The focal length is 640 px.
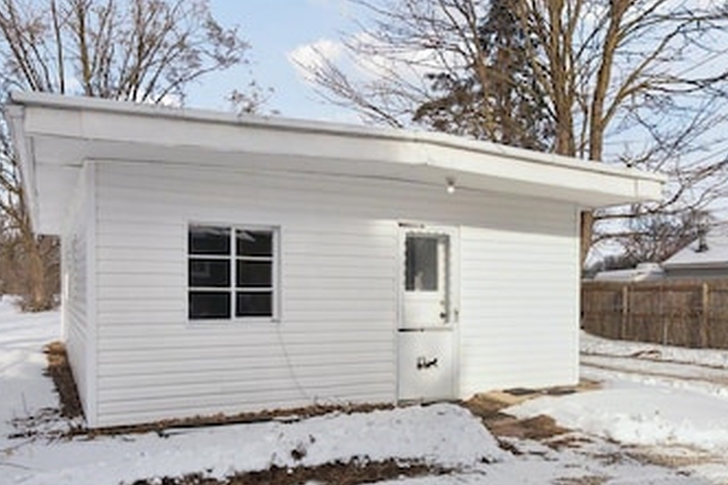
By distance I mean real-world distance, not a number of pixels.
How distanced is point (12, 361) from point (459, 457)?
9.71m

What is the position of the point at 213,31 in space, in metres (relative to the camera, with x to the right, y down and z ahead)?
(-4.93, -6.84, 22.10)

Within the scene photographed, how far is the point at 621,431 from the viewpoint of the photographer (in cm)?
636

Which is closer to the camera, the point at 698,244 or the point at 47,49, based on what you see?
the point at 47,49

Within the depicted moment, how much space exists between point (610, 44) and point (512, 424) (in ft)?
38.8

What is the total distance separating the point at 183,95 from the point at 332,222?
18992 mm

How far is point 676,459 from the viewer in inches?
218

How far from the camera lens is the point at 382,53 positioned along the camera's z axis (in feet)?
56.0

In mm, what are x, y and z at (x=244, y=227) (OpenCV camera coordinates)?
(-1310, -145, 7150)

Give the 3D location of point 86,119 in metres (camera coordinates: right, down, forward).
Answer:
(-2.42, -1.05, 5.81)

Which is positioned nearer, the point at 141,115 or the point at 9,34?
the point at 9,34

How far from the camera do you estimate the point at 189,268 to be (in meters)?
6.86

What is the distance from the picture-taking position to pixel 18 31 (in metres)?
4.80

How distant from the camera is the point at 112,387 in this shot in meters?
6.43

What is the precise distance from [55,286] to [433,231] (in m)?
31.7

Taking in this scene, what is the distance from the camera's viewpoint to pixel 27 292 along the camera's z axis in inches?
1296

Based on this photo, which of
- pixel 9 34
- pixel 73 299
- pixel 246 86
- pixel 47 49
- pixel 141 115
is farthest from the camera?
pixel 246 86

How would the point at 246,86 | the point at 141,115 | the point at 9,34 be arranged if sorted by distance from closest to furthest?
the point at 9,34
the point at 141,115
the point at 246,86

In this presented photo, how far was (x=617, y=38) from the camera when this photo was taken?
1581cm

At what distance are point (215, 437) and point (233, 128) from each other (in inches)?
117

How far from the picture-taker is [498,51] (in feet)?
55.1

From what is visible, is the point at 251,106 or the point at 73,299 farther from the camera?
the point at 251,106

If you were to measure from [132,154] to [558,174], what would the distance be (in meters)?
5.02
